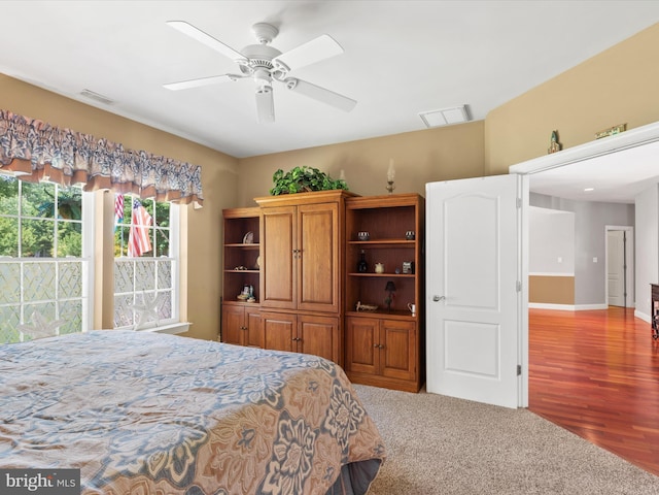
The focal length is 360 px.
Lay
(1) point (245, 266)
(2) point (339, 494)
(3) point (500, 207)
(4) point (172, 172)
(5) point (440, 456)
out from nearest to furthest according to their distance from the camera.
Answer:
(2) point (339, 494)
(5) point (440, 456)
(3) point (500, 207)
(4) point (172, 172)
(1) point (245, 266)

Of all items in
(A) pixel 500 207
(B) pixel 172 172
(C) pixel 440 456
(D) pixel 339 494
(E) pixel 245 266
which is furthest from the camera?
(E) pixel 245 266

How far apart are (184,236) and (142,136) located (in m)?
1.18

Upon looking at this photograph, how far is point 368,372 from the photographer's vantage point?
3750 mm

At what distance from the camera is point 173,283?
4289 mm

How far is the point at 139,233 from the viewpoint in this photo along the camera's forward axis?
3.92m

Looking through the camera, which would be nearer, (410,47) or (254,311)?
(410,47)

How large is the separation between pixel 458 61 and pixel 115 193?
3.25 m

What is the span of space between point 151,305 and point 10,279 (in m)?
1.26

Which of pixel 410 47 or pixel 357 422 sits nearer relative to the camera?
pixel 357 422

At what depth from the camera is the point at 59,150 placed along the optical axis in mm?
3002

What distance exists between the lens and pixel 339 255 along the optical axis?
12.5 ft

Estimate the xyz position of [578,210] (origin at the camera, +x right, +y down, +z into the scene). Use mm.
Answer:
(5560, -817, 8117)

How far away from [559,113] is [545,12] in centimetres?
98

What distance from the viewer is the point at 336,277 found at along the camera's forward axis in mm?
3814

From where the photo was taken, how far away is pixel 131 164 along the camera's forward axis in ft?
11.8

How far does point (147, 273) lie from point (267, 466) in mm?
3291

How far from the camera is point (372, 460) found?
1.95 metres

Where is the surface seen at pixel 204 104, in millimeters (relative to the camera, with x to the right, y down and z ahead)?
(-1165, -1328, 3381)

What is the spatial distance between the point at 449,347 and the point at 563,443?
112 cm

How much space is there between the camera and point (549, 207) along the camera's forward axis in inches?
305

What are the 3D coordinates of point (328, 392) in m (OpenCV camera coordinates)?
(0.00, 0.70, 1.76)
